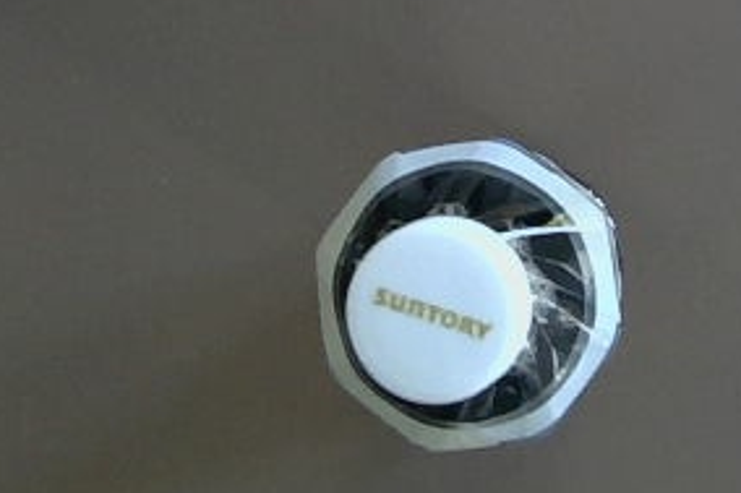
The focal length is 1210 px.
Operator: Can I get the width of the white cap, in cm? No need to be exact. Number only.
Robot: 3
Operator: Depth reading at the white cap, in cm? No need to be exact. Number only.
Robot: 20
